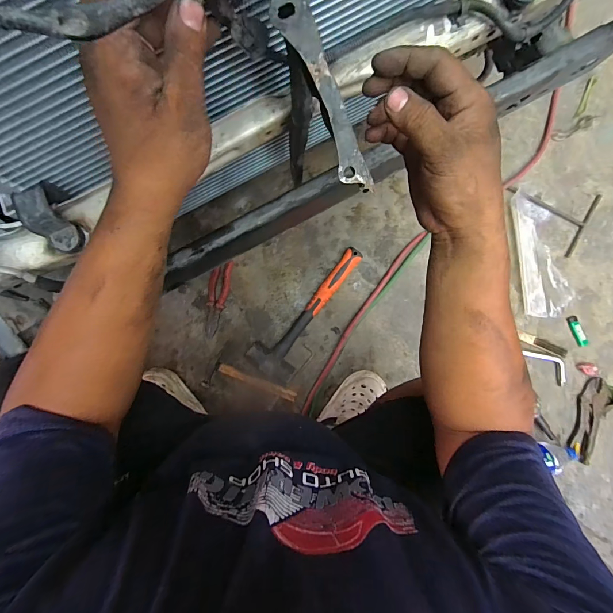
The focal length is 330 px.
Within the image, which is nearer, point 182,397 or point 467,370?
point 467,370

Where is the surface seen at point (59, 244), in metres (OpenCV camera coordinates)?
(-0.261, -0.066, 0.353)

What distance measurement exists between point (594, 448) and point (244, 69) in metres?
1.12

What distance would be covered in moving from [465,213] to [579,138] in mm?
858

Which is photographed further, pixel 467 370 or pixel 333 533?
pixel 467 370

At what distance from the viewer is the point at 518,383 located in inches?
13.10

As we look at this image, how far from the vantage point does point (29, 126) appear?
0.30 metres

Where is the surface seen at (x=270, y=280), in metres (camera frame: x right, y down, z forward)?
(-0.092, -0.067, 0.860)

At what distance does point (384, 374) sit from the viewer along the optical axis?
2.825 ft

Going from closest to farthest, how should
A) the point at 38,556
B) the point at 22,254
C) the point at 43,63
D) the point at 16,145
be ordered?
1. the point at 38,556
2. the point at 43,63
3. the point at 16,145
4. the point at 22,254

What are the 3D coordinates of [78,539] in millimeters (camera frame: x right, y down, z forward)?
(-145, 148, 212)

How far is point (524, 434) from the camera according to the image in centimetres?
34.5

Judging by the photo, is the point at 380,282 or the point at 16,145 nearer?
the point at 16,145

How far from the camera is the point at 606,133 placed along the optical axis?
830mm

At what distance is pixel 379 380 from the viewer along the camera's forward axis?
2.701 ft

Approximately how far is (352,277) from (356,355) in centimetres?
20.2

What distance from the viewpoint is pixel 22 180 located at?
1.156 feet

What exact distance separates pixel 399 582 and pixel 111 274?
306 mm

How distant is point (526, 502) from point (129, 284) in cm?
37.4

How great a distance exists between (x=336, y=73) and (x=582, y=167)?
0.82 m

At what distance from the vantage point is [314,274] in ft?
2.83

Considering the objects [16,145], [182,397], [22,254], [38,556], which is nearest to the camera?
[38,556]

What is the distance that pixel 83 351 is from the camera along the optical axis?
0.28 meters
